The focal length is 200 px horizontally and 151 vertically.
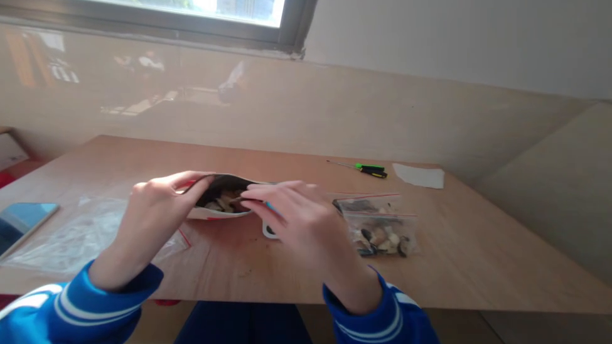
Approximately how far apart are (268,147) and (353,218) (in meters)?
0.395

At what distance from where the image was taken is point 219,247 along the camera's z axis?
36.9 cm

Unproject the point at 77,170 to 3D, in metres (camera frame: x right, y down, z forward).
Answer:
(-0.562, 0.002, 0.401)

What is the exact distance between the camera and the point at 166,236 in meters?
0.178

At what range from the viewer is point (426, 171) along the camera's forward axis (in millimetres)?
793

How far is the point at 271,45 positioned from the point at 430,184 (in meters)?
0.712

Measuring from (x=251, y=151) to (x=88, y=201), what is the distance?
1.427 feet

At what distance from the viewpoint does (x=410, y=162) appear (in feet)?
2.676

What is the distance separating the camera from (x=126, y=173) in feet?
1.420

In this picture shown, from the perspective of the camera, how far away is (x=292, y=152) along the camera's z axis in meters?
0.700

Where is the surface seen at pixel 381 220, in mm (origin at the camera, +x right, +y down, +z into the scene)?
(152, 134, 484)

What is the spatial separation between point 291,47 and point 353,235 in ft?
1.912

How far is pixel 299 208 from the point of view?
17.5 centimetres

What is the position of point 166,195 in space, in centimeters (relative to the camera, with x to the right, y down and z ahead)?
(-13.8, 3.2, 18.1)

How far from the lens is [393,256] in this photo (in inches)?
17.70

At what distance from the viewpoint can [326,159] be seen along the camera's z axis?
0.718m
